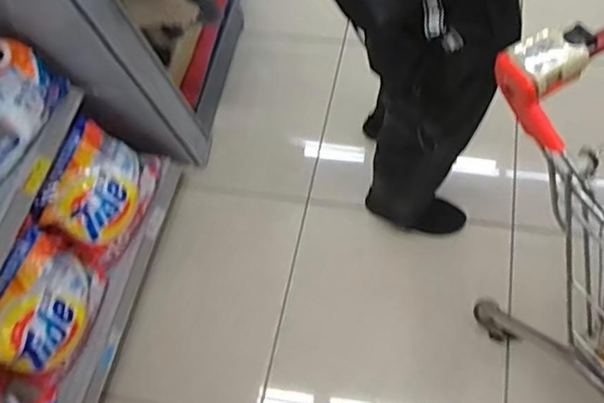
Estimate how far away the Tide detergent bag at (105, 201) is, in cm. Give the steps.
Edges: (153, 155), (91, 264)
Actual size ≈ 31.7 cm
Apparent size = √((153 − 91)² + (264 − 155)²) = 125 px
Focal length ≈ 560 px
Depth = focal length × actual size / apparent size = 560 × 31.7 / 125 = 142.0 cm
